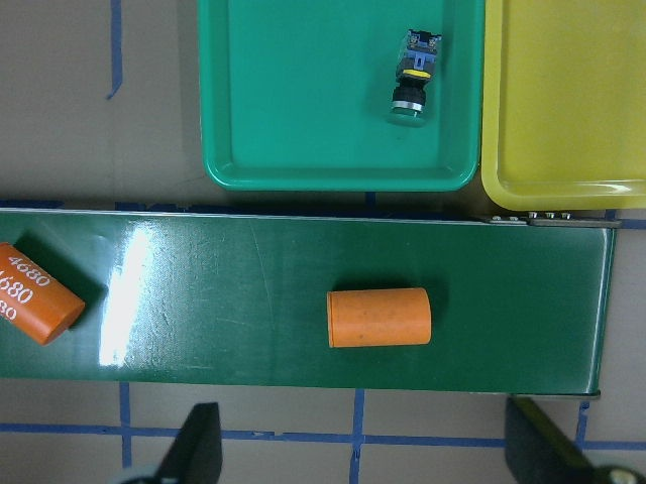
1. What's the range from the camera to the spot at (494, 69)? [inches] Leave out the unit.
16.2
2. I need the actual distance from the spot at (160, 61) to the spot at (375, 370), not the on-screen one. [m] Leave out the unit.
0.346
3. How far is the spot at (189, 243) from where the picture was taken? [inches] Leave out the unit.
15.6
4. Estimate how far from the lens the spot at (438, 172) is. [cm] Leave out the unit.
44.3
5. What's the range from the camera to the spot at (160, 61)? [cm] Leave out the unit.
43.8
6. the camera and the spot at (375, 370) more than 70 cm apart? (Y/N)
N
